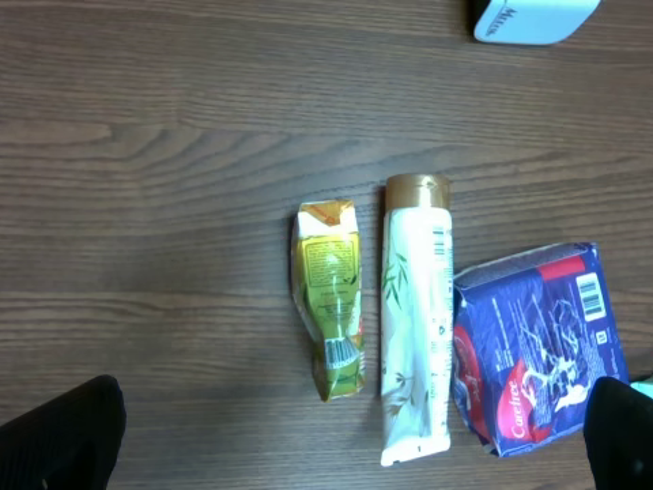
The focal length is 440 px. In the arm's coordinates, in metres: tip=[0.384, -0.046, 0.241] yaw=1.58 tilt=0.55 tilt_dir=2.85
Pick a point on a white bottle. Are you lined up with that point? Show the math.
White bottle: at (416, 251)
Going straight down, the gripper lands at: (286, 312)
Gap right in the image ≈ 0.085 m
Gap up in the image ≈ 0.046 m
Image right, in the arm's axes = (cos(yaw), sin(yaw)) = (cos(1.58), sin(1.58)) = (-0.009, 1.000)
Image up, in the arm's axes = (-sin(yaw), cos(yaw)) = (-1.000, -0.009)
Move = gap right × image right + gap up × image up = 0.085 × (-0.009, 1.000) + 0.046 × (-1.000, -0.009) = (-0.047, 0.085) m
Target = tip + move = (0.384, -0.046) + (-0.047, 0.085) = (0.337, 0.039) m
Distance to move = √((-0.047)² + 0.085²) = 0.097 m
Lined up (within 0.02 m)? 0.097 ≥ 0.02, so no
